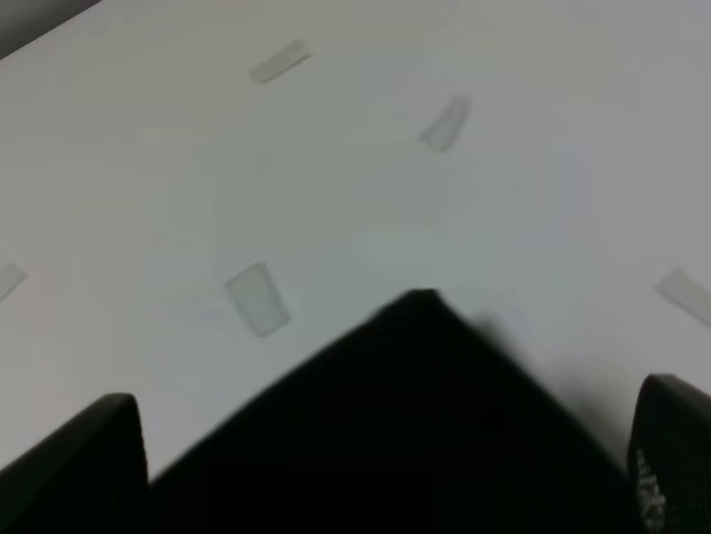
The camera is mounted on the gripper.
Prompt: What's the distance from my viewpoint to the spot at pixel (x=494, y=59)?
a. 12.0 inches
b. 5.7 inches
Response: a. 12.0 inches

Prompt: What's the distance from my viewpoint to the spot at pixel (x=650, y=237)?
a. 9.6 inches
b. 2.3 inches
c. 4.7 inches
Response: a. 9.6 inches

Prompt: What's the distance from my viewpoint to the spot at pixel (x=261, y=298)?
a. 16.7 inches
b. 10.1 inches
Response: b. 10.1 inches

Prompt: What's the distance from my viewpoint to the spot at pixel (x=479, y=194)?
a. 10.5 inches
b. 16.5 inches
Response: a. 10.5 inches

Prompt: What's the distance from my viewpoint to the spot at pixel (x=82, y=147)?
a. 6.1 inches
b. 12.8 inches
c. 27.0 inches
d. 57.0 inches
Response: b. 12.8 inches

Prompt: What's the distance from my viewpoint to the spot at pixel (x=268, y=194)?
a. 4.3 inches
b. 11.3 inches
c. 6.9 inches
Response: b. 11.3 inches

